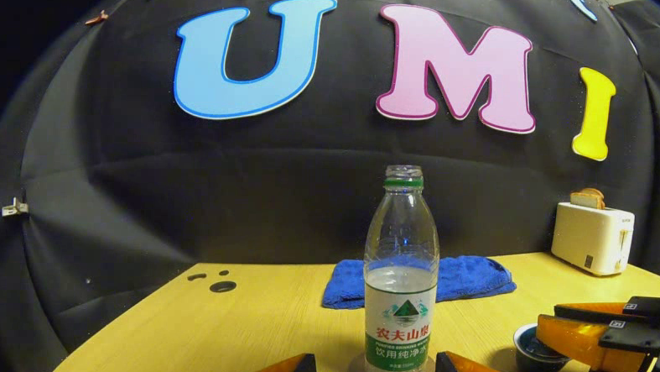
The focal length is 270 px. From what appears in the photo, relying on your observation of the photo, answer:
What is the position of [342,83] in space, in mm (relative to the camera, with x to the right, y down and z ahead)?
(16, -206, 442)

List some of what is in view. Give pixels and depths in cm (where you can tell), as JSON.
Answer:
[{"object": "teacup", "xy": [537, 352], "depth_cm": 14.2}, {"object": "water bottle", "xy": [402, 280]}]

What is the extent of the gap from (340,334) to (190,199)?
41.0cm

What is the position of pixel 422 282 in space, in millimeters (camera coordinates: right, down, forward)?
(67, 79, 176)

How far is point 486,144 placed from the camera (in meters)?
0.461

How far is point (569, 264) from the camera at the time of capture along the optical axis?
0.422 m

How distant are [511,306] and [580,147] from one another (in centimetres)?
49.1

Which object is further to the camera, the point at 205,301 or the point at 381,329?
the point at 205,301

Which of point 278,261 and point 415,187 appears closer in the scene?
point 415,187

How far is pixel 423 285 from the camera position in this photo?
17.6 centimetres

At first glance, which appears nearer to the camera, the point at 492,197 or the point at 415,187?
the point at 415,187

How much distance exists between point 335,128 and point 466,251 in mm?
395

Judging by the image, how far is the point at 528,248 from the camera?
0.503m

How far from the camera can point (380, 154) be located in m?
0.470

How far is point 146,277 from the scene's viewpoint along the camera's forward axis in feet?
1.728

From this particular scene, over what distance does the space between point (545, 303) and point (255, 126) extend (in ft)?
1.989

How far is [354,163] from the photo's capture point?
475mm

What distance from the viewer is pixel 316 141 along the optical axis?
467 mm
